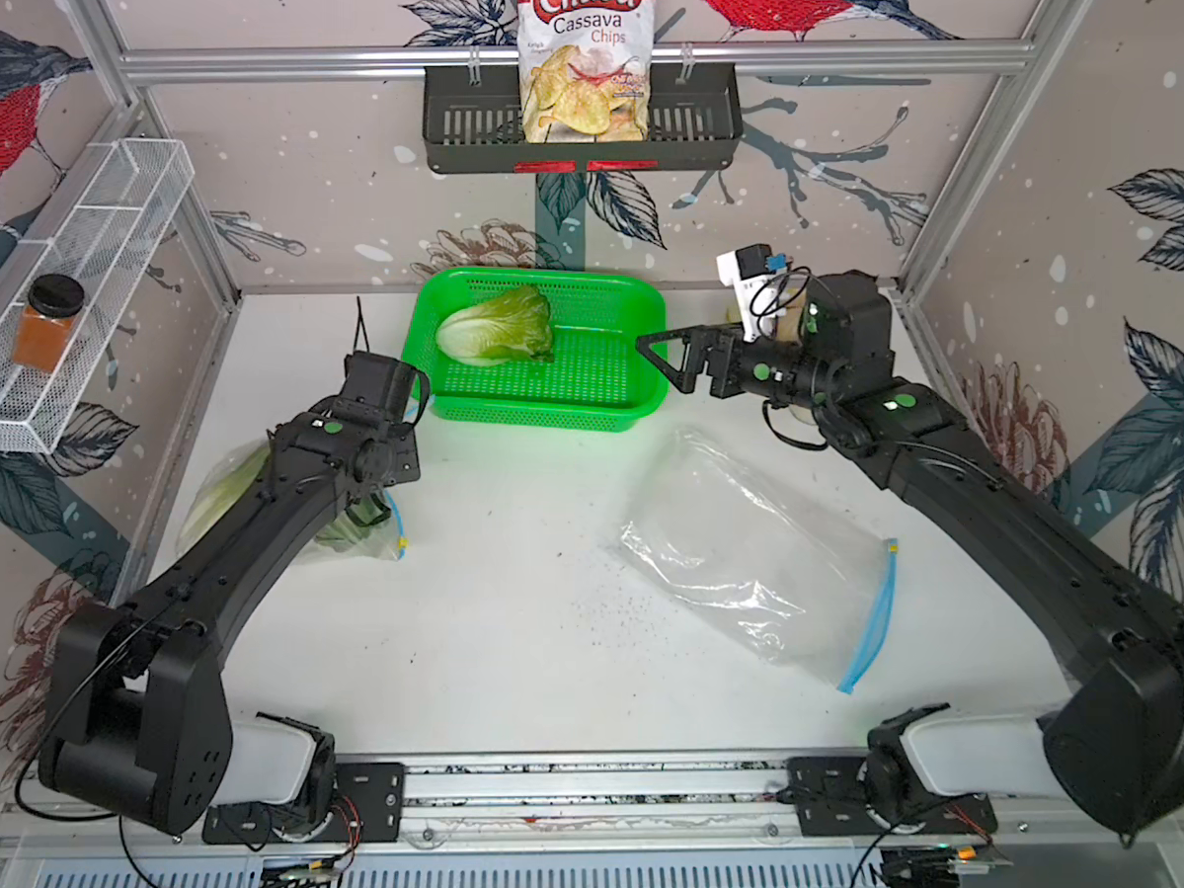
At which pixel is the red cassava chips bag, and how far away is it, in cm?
(586, 5), 86.8 cm
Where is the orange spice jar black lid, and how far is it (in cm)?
(43, 326), 67.4 cm
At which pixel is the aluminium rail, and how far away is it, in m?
(475, 800), 0.761 m
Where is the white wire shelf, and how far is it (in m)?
(105, 226), 0.879 m
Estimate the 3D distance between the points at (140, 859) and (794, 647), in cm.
72.1
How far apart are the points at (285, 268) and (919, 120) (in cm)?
104.5
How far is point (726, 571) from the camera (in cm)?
90.7
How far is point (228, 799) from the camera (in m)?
0.54
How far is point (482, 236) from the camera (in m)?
1.22
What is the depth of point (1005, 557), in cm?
48.7
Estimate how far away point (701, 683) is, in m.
0.83
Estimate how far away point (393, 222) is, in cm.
119.7
